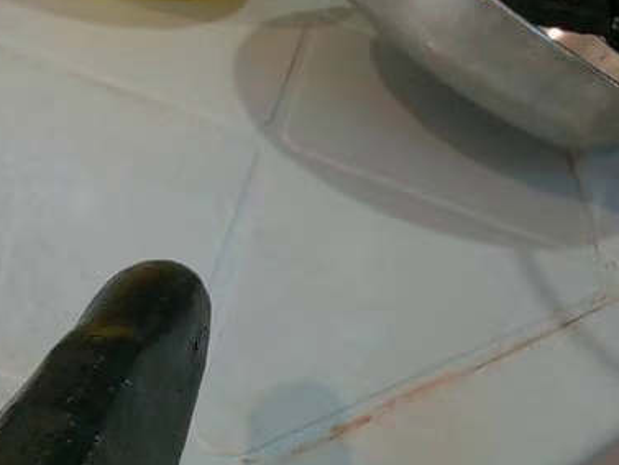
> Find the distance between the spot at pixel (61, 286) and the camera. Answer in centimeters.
The camera is 16 cm from the spot at pixel (61, 286).
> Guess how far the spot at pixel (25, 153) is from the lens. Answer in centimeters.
Depth: 19 cm.
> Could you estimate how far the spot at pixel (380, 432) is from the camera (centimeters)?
The depth is 14 cm.
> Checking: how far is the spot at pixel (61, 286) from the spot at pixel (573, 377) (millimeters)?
approx 127 mm
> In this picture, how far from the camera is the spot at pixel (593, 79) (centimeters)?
Close to 19 cm.
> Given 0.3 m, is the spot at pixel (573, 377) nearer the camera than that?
Yes
